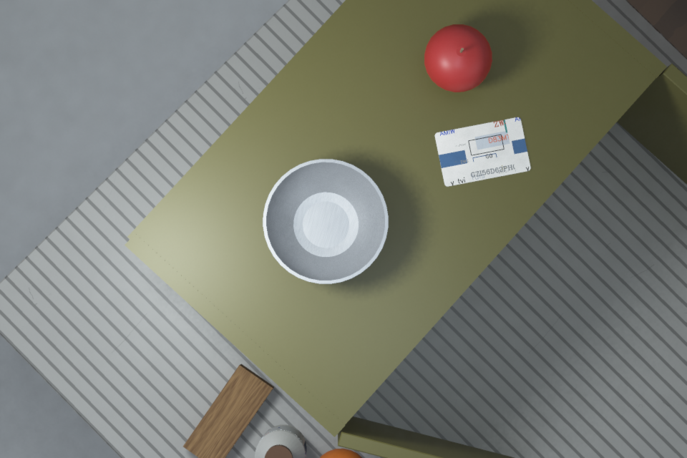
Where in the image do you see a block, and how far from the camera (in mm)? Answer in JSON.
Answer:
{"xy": [229, 414], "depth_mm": 1401}

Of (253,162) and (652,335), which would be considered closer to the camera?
(253,162)

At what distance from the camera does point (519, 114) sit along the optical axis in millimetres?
1213

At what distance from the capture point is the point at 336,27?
1219 mm

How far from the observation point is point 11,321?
1.441 metres

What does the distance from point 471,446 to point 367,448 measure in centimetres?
27.3

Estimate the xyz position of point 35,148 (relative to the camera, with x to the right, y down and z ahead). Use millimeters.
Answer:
(-568, -148, 2278)

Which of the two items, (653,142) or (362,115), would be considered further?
(653,142)

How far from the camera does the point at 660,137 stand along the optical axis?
138.2cm

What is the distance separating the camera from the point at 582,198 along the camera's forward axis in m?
1.455

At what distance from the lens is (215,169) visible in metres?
1.207

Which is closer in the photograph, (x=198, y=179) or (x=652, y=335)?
(x=198, y=179)

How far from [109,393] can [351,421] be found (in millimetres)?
292

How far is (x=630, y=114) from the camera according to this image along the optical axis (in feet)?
4.593

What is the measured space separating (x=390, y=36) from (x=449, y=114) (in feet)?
0.317

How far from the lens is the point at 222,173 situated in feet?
3.960

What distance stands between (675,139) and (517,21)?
25.5 cm

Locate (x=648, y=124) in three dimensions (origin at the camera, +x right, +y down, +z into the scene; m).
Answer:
(0.341, -0.116, 1.379)
